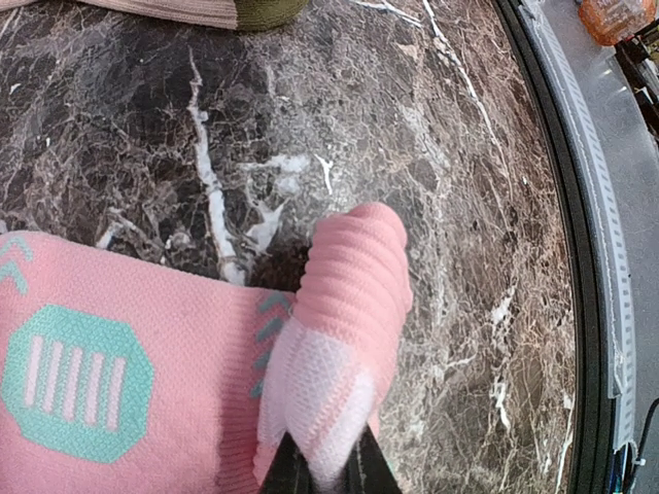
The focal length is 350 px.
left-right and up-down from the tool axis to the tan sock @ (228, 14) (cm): left 4.5; up 13.0
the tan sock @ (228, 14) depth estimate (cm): 13.3
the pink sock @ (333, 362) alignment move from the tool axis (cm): right 0.0; up 3.1
